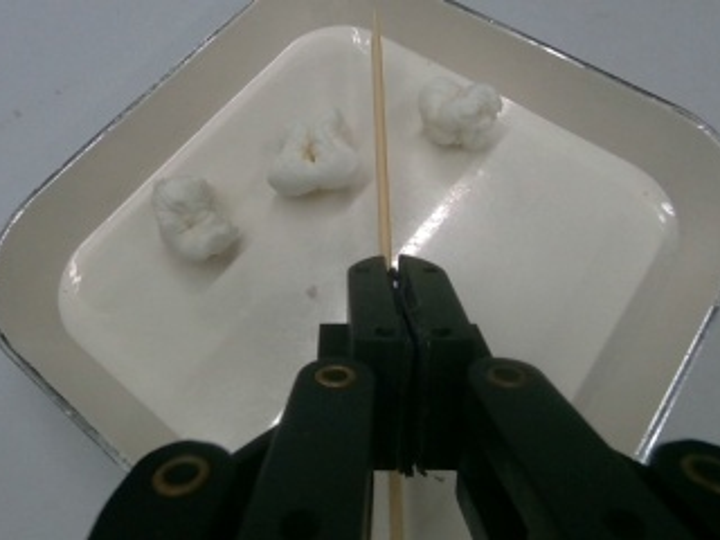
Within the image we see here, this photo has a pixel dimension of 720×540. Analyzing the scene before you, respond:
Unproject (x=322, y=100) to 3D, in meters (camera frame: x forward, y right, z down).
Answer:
(0.155, -0.012, -0.054)

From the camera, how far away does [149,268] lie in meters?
0.133

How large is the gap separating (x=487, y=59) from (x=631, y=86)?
0.134 feet

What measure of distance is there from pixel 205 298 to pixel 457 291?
0.067 m

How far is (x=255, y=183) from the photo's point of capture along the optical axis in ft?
0.468

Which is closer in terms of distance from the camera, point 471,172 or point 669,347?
point 669,347

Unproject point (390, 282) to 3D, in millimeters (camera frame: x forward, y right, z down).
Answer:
(98, 6, 2)

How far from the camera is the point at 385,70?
6.26 inches

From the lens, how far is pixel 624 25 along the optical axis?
0.169m

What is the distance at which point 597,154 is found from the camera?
0.476ft

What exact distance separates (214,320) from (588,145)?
0.118 metres

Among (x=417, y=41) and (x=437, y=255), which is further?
(x=417, y=41)

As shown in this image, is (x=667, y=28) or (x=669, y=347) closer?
(x=669, y=347)

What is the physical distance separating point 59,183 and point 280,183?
58 millimetres

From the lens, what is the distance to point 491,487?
2.70 inches

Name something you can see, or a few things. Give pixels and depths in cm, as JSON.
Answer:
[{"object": "thin wooden skewer", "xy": [381, 136], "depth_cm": 14.8}]

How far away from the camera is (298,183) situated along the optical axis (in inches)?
5.09

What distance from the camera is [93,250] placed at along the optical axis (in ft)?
0.443
